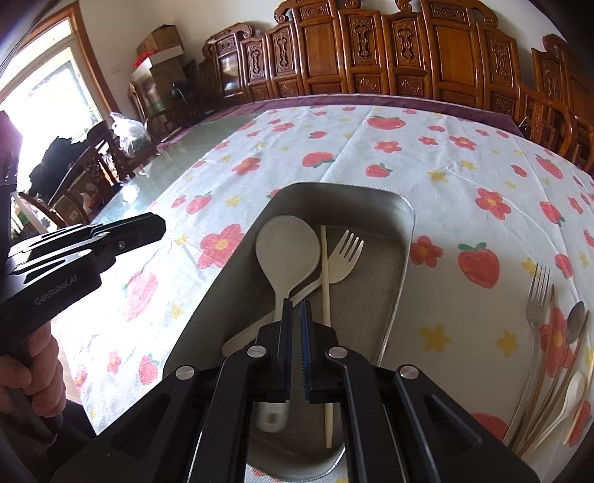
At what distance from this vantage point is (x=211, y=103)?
1.45 m

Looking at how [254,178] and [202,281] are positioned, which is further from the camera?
[254,178]

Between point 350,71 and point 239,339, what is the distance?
1.26 metres

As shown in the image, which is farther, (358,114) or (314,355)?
(358,114)

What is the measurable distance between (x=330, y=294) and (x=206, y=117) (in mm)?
1670

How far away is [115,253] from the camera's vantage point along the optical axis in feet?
0.34

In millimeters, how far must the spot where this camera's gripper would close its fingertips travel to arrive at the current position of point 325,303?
51

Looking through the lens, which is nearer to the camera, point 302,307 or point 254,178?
point 302,307

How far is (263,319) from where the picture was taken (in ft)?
0.59

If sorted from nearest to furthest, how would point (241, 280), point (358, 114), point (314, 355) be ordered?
1. point (314, 355)
2. point (241, 280)
3. point (358, 114)

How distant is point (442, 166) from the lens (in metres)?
0.26

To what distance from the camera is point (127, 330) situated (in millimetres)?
212

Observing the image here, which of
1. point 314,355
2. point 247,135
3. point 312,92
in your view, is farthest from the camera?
point 312,92

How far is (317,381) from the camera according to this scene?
7.0cm

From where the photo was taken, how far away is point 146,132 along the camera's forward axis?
1.20 m

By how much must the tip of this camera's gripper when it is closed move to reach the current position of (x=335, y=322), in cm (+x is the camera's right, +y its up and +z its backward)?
(3.0, -1.9, -4.2)

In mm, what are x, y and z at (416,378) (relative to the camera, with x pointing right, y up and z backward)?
(41, -43, -61)

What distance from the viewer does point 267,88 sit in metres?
1.18

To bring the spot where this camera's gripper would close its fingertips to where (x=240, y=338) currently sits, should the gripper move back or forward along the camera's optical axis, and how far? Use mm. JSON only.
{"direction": "forward", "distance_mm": 43}

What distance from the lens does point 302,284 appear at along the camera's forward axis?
0.19m

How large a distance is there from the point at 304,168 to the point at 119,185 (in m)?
1.22

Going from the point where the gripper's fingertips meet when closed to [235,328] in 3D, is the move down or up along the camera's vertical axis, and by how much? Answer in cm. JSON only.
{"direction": "down", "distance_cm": 2.9}

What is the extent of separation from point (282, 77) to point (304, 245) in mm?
1361

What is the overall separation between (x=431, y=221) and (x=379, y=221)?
0.230 ft

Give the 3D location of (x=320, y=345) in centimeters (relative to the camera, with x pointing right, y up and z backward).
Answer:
(1.0, -3.8, -8.7)

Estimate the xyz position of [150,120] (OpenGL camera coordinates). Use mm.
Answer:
(-1023, 916, -1175)

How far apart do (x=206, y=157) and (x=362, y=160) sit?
1.172 ft
